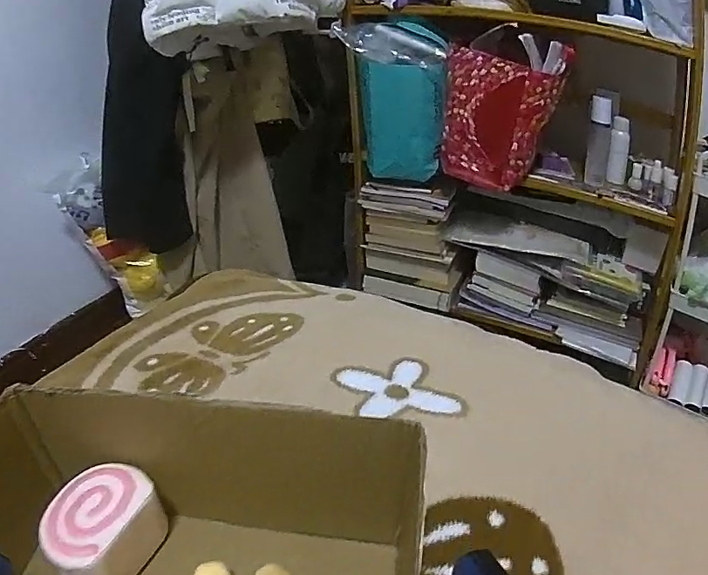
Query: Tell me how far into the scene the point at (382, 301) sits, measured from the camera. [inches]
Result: ~23.5 in
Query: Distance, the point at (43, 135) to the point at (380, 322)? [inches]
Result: ~38.1 in
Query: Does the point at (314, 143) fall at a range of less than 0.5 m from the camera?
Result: no
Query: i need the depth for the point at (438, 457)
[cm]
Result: ~37.7 cm
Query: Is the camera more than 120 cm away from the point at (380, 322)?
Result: no
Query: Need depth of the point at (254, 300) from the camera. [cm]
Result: ~61.6 cm
